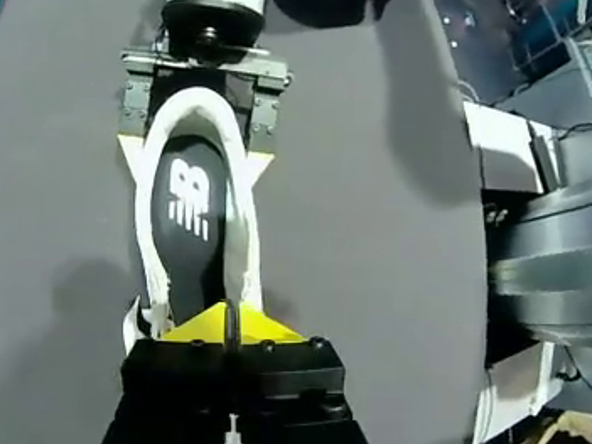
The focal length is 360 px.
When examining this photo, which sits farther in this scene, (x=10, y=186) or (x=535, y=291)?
(x=535, y=291)

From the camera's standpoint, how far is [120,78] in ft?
0.956

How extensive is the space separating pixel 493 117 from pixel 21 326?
3.241 feet

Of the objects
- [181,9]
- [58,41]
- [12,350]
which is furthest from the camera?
[58,41]

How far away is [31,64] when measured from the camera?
0.846 feet

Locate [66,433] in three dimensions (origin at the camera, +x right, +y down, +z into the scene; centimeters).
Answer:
(-19.5, 20.3, 23.3)

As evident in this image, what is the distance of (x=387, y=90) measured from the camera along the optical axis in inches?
15.56

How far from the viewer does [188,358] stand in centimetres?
8.6

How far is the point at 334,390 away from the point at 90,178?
279 millimetres

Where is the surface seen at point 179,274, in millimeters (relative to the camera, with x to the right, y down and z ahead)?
(-84, 39, 249)

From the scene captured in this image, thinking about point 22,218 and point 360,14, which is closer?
point 22,218

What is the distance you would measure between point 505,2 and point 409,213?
2636 mm

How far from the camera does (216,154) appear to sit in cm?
26.5

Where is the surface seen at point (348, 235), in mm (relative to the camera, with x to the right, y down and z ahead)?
(52, 14, 351)

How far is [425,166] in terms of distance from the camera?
1.305 feet

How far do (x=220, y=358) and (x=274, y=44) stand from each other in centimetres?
35.0

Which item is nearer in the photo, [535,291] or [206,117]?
[206,117]

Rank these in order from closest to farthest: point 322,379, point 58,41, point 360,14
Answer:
point 322,379, point 58,41, point 360,14

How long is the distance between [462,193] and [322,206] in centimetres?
19.8

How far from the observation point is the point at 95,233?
270mm

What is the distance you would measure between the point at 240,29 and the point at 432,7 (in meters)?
0.417

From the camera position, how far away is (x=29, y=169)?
252mm

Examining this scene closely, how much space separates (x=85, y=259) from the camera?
264 millimetres
